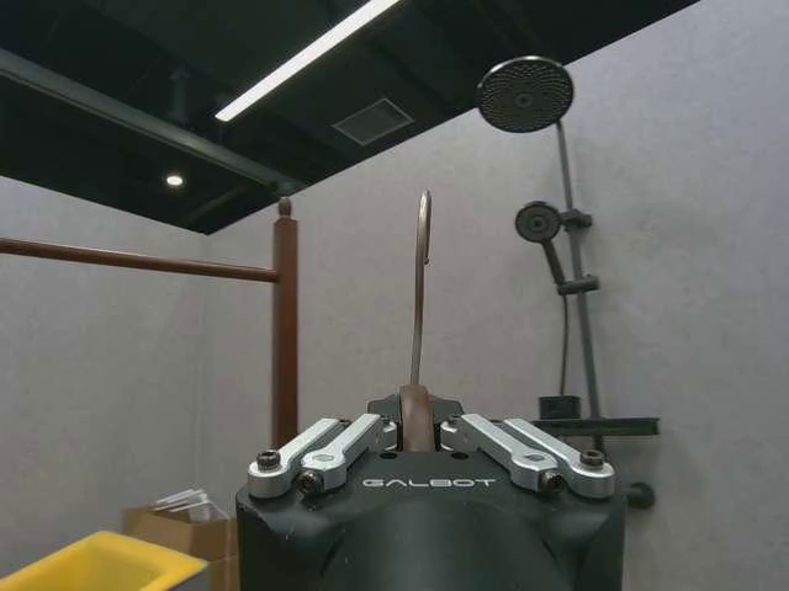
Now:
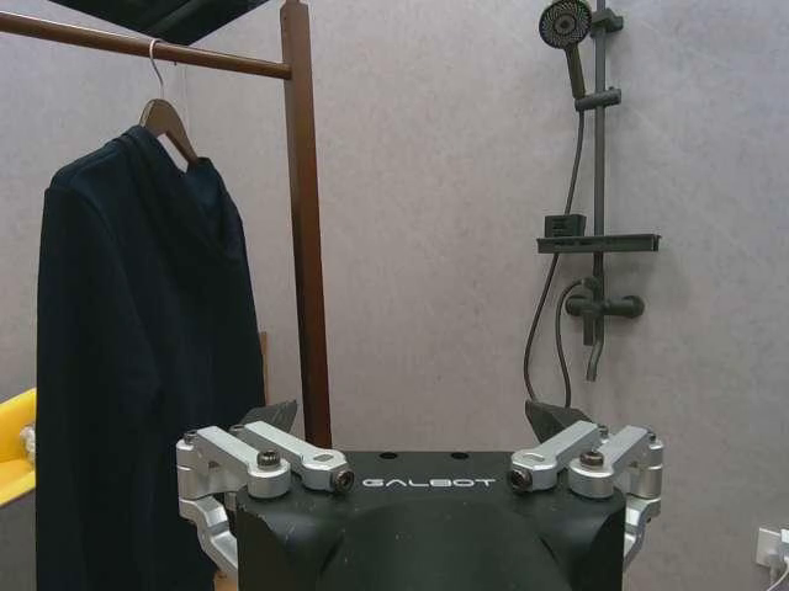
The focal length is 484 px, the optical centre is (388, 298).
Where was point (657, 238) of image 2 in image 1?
[656, 421]
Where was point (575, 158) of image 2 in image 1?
[563, 338]
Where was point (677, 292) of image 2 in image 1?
[688, 479]
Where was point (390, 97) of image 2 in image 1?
[387, 281]
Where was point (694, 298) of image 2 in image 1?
[708, 487]
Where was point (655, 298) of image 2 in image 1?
[665, 486]
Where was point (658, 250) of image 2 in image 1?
[660, 434]
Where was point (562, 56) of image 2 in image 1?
[539, 248]
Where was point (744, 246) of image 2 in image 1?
[748, 430]
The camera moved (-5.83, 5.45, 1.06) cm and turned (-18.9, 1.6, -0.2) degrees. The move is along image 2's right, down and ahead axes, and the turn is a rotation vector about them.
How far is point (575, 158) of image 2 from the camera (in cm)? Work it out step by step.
Match in image 1: (563, 338)
Lens distortion: small
Without the rotation = (563, 338) rotated by (18.9, -1.6, 0.2) degrees = (552, 177)
Parallax in x = 552 - 575 = -23 px
Pixels from centre = 552 - 388 = 164 px
Depth = (focal length * move right - pixels from centre * move ahead) / parallax = (484 * (-5.83) - 164 * 1.06) / (-23) = (-2821.72 - 173.84) / (-23) = -2995.56 / (-23) = 130.2 cm
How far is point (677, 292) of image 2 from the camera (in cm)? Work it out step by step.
Match in image 1: (688, 479)
Lens distortion: small
Without the rotation = (688, 479) rotated by (18.9, -1.6, 0.2) degrees = (651, 311)
Parallax in x = 651 - 677 = -26 px
Pixels from centre = 651 - 388 = 263 px
Depth = (focal length * move right - pixels from centre * move ahead) / parallax = (484 * (-5.83) - 263 * 1.06) / (-26) = (-2821.72 - 278.78) / (-26) = -3100.5 / (-26) = 119.2 cm
